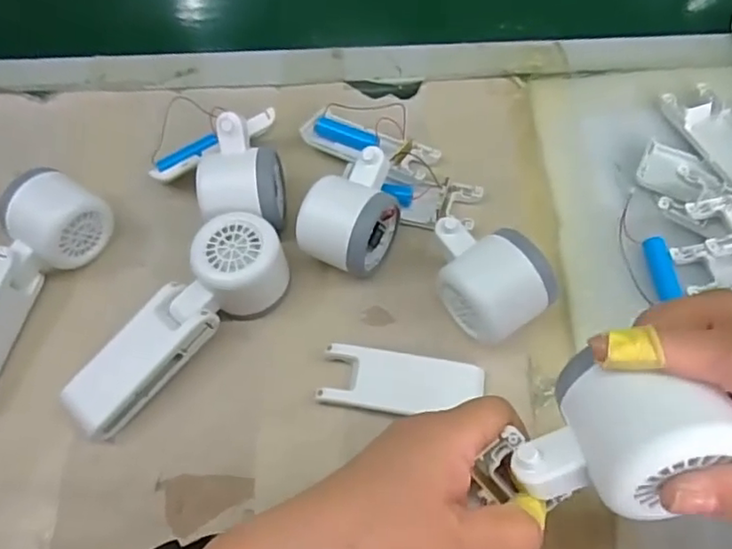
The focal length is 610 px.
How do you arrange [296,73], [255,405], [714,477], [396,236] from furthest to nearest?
[296,73]
[396,236]
[255,405]
[714,477]

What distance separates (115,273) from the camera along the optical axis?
437 mm

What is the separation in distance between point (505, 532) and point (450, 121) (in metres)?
0.332

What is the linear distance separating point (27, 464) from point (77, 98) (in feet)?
0.947

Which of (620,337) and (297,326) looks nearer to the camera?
(620,337)

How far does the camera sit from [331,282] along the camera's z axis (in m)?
0.429

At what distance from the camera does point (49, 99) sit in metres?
0.498

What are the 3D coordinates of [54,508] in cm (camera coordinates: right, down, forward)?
(-18.9, 14.2, 36.9)

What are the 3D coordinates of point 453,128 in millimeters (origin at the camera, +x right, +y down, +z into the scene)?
(69, -115, 479)

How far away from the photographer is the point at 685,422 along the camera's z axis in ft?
0.706

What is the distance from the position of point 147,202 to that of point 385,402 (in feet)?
0.792

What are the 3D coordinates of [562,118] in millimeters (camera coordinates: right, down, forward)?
(153, -121, 472)

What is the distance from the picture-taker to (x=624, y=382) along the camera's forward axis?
0.226 metres

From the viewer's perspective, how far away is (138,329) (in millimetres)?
383

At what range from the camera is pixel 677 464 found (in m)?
0.214

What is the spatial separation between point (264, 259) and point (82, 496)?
18.2 centimetres

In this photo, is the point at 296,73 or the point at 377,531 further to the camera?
the point at 296,73

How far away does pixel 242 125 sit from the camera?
42.2 cm

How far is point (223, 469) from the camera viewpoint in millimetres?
375

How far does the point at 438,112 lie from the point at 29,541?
40.6 centimetres

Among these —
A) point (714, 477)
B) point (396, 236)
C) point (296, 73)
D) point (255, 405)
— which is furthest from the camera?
point (296, 73)

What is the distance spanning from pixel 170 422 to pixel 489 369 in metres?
0.209
